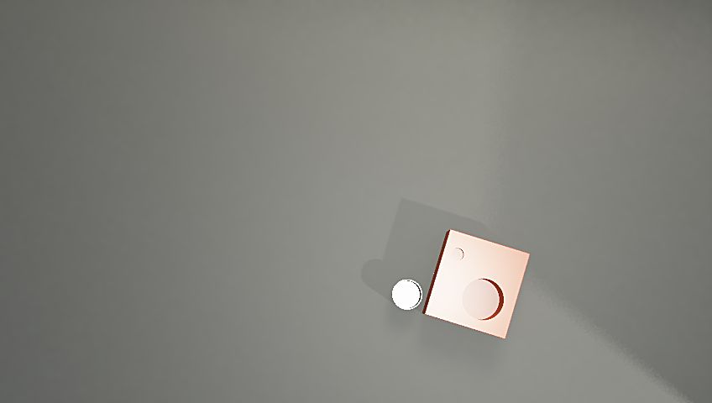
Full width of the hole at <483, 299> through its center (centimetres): 4.9
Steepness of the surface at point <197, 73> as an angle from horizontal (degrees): 0
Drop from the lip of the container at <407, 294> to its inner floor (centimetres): 2.6
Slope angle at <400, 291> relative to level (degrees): 0
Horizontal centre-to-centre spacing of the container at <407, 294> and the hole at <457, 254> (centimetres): 7.5
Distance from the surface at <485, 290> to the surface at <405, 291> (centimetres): 9.7
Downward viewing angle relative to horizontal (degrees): 84
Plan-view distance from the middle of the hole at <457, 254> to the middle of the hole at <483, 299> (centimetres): 6.0
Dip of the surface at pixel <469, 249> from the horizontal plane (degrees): 0
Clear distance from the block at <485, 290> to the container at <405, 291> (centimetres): 0.7
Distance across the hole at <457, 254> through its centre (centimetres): 1.5
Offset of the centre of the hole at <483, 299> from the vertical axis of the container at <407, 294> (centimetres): 8.8
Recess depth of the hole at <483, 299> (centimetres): 3.8
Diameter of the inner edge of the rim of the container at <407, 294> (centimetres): 3.4
